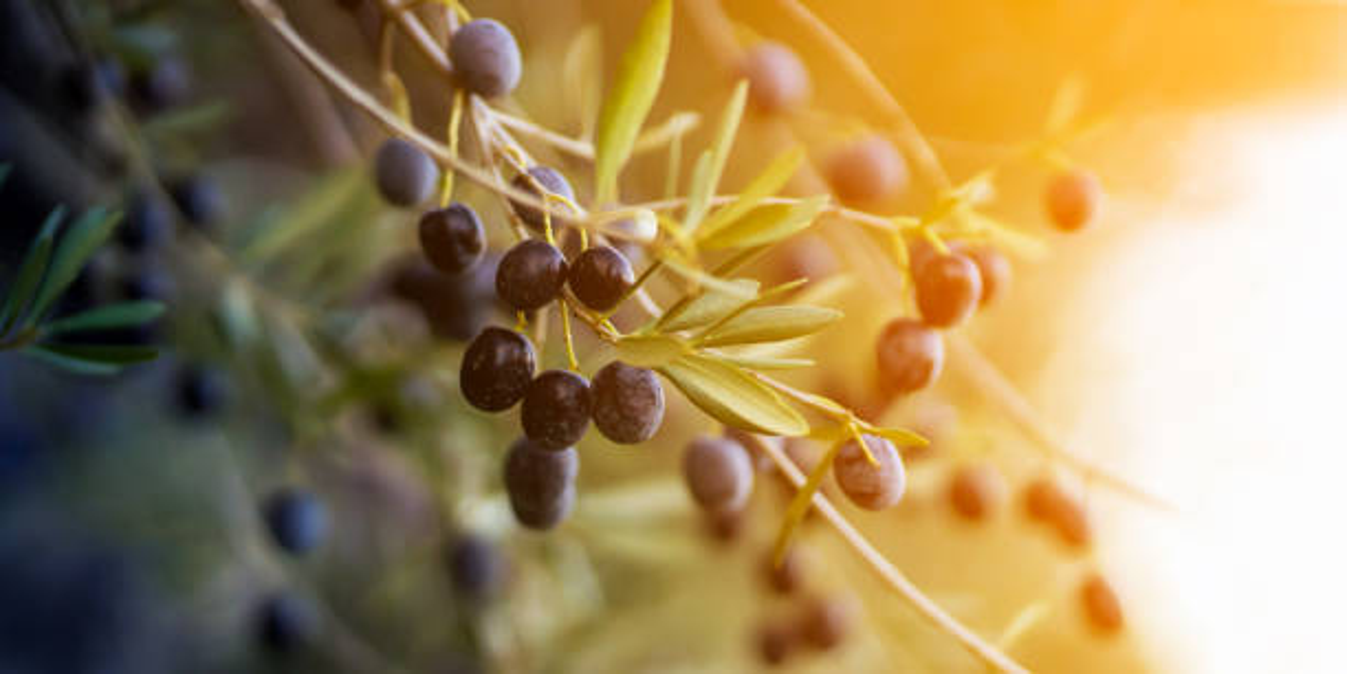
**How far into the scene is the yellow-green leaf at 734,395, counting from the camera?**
220 millimetres

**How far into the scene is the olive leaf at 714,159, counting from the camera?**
215 millimetres

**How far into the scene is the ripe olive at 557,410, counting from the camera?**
224 millimetres

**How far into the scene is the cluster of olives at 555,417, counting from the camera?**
224 millimetres

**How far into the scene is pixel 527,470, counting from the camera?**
255 millimetres

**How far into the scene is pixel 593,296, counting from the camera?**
217 millimetres

